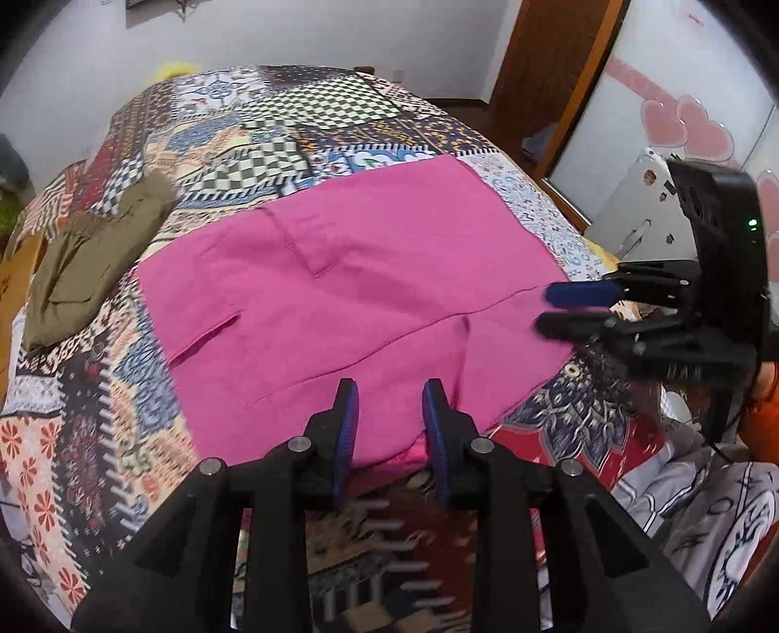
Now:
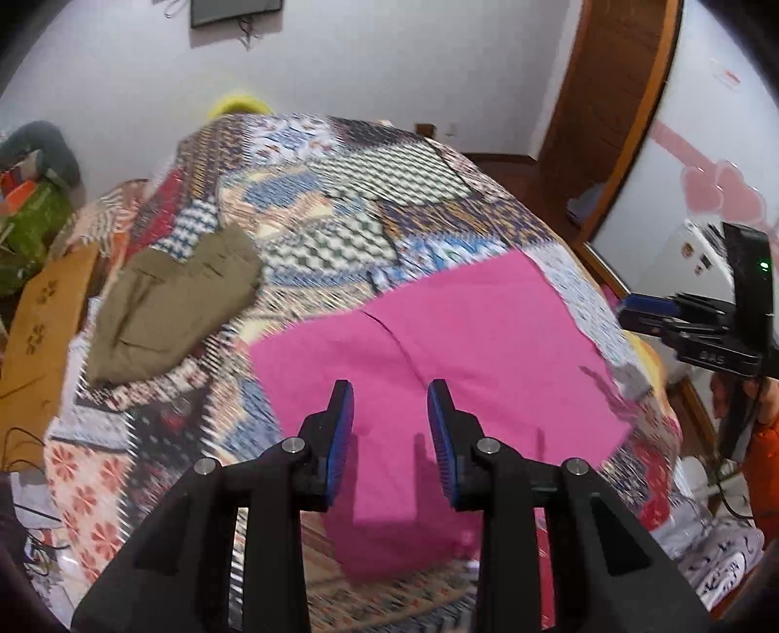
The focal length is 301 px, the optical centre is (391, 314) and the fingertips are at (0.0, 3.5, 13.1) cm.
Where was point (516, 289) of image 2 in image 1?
[446, 189]
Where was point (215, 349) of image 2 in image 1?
[124, 283]
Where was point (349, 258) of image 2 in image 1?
[259, 176]
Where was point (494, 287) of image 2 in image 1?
[419, 187]
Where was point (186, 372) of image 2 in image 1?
[101, 315]
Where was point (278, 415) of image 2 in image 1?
[157, 325]
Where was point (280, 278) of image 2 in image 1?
[185, 202]
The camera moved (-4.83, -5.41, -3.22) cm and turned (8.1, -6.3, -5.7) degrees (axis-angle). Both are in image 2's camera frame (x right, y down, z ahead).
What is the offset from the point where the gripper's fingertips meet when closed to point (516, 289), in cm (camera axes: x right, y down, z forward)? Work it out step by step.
In image 1: (446, 189)
Lens distortion: too large to triangulate
Depth by eye ≈ 33.2 cm
Right of the camera ≈ 14.8 cm
Down from the camera ≈ -2.8 cm
Offset = (right, down, depth) - fingertips = (14.8, -2.8, 33.2) - (0.0, 3.5, 13.1) = (14.8, -6.3, 20.1) cm
Would closing now pinch that exact spot? no
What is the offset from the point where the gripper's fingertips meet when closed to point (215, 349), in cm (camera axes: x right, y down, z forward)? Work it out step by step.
In image 1: (124, 283)
Lens distortion: too large to triangulate
Depth by eye ≈ 25.3 cm
Right of the camera ≈ -16.9 cm
Down from the camera ≈ 3.4 cm
Offset = (right, down, depth) - fingertips = (-16.9, 3.4, 25.3) - (0.0, 3.5, 13.1) = (-16.9, -0.1, 12.2) cm
Would closing now pinch that exact spot? no
